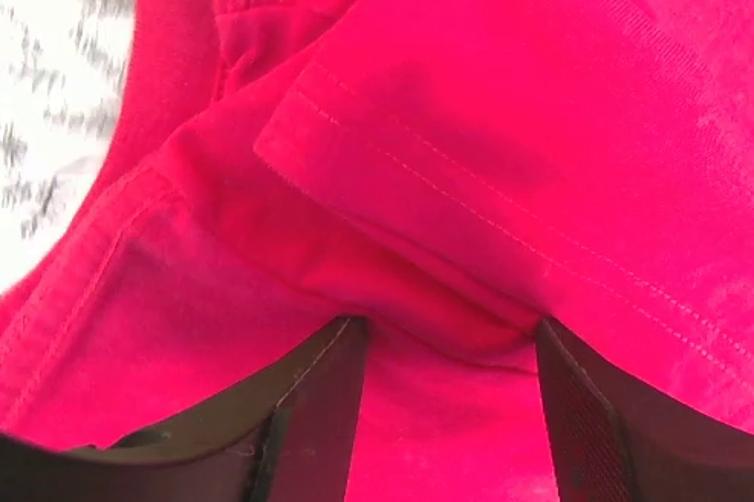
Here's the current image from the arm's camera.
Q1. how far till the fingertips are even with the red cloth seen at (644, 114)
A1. 0.027 m

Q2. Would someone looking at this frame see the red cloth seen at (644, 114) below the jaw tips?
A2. No

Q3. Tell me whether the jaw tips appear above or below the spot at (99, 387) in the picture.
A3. Above

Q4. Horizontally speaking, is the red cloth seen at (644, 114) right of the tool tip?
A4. Yes

